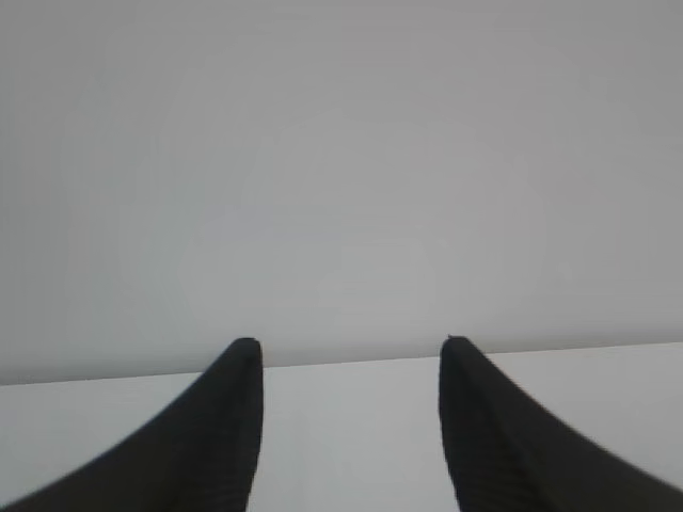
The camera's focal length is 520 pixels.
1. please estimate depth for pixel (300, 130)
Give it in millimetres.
396 millimetres.
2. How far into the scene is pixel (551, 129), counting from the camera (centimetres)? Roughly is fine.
41 centimetres.
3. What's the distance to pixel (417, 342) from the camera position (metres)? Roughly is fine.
0.51 metres.
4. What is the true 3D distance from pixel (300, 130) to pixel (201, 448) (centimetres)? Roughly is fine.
34 centimetres.
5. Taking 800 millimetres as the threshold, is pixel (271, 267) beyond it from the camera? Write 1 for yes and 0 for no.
0
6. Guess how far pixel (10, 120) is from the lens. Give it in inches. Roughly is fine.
15 inches.
